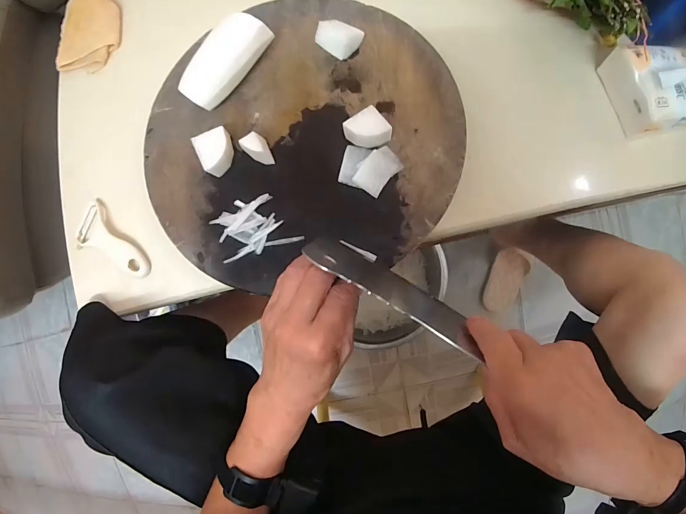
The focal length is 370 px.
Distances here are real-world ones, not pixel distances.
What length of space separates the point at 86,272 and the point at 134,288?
0.083 metres

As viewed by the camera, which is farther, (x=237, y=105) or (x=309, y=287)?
(x=237, y=105)

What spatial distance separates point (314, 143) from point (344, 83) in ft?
0.217

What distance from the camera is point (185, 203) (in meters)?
0.324

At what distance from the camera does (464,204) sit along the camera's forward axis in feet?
1.175

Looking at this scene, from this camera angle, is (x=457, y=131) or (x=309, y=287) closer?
(x=309, y=287)

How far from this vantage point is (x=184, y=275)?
1.197ft

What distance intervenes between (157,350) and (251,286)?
0.343 ft

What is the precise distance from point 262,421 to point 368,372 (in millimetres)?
555

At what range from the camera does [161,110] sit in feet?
1.085

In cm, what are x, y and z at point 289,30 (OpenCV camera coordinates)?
(-4.7, -23.0, 32.1)

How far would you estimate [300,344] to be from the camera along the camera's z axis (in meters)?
0.251

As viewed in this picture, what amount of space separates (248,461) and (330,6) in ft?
1.451

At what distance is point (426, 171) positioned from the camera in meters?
0.308

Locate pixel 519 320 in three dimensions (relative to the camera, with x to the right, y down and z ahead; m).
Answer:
(0.416, 0.139, 0.790)

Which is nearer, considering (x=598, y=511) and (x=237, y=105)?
(x=598, y=511)

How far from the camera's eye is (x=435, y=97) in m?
0.309

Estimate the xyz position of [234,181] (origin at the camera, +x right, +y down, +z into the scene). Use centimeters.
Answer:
(-9.7, -7.0, 32.3)

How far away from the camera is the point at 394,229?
309 millimetres

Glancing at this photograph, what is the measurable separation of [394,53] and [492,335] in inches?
10.28

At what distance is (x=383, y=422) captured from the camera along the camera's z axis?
0.804 m
